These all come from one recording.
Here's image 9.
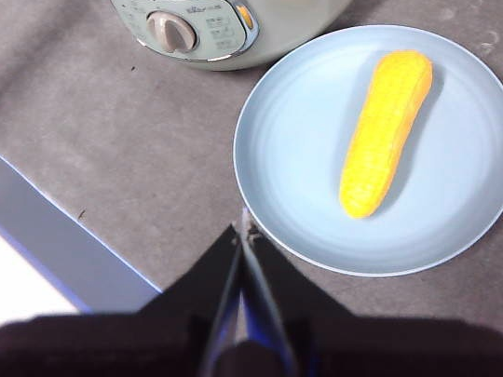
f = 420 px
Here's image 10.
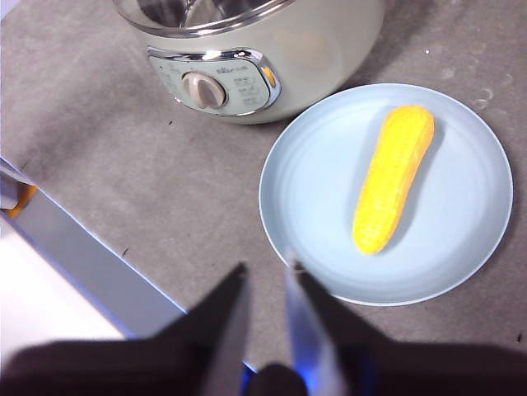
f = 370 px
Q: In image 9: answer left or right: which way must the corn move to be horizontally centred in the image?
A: left
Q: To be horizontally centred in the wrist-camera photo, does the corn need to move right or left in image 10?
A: left
